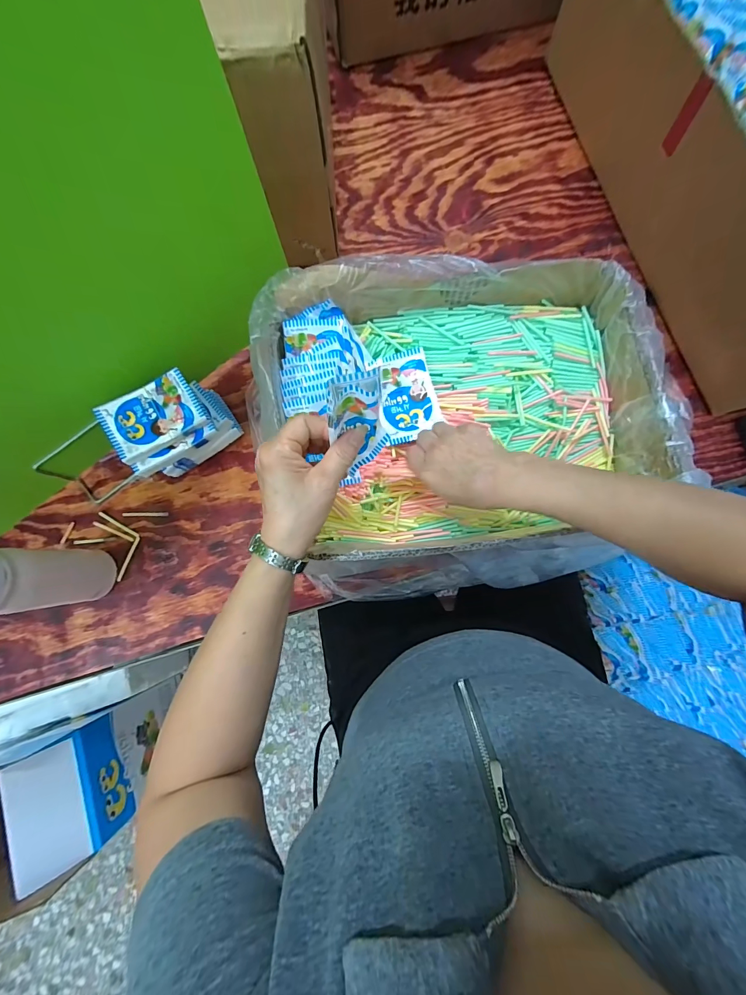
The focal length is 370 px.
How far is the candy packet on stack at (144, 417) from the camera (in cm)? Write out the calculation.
Edge pixels: (109, 440), (196, 395)
True size ≈ 11.4 cm
Apparent size = sqrt((196 - 109)^2 + (440 - 395)^2) = 98 px
Depth = focal length * true size / apparent size = 370 * 11.4 / 98 = 43.0 cm
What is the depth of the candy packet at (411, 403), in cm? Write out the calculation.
Edge pixels: (389, 357), (413, 441)
True size ≈ 10.4 cm
Apparent size = sqrt((413 - 389)^2 + (441 - 357)^2) = 87 px
Depth = focal length * true size / apparent size = 370 * 10.4 / 87 = 44.2 cm
